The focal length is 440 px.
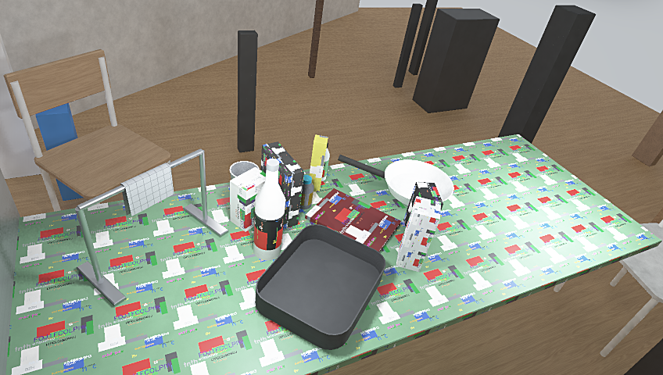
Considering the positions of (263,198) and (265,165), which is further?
(265,165)

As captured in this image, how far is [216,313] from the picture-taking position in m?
1.033

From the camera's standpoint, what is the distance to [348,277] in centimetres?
117.0

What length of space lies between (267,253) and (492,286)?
2.067ft

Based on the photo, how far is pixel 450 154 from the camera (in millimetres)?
1740

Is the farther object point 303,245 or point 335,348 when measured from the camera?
point 303,245

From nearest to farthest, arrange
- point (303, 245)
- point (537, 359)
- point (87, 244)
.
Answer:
point (87, 244)
point (303, 245)
point (537, 359)

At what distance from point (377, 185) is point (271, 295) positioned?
0.591 metres

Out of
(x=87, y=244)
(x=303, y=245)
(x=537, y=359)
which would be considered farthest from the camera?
(x=537, y=359)

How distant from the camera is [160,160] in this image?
2048mm

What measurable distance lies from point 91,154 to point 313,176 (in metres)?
1.219

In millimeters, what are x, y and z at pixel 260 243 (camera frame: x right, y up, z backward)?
(-186, -147, -1145)

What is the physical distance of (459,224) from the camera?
4.624 ft

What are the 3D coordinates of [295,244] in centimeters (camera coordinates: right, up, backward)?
(-9.9, -15.5, -119.4)

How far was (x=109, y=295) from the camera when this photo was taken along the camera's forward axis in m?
1.018

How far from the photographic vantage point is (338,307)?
1.091 metres

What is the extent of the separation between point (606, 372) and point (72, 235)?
225.8 cm

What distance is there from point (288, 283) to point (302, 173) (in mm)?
294

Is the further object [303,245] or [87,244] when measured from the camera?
[303,245]

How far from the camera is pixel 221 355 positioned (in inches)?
37.55

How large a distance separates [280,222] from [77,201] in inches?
71.30

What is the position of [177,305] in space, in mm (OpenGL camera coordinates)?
(-366, -281, -1035)

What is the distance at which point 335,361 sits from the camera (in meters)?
0.980
